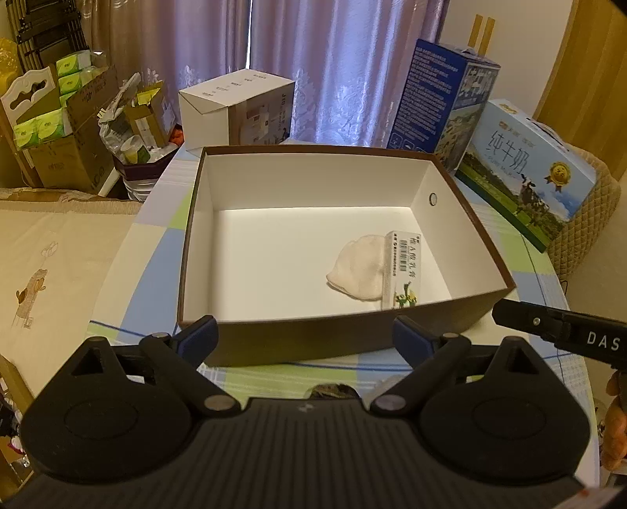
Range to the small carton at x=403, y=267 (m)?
0.331 m from the camera.
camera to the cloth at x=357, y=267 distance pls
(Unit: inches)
About 14.1 in from the camera.
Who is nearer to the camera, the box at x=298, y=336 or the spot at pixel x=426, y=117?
The closer one is the box at x=298, y=336.
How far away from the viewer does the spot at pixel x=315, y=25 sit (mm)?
Its depth is about 1024 mm.
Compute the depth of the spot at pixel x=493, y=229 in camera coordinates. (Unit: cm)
Roughly 49.5 cm.
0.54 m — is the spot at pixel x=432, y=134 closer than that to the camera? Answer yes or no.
yes
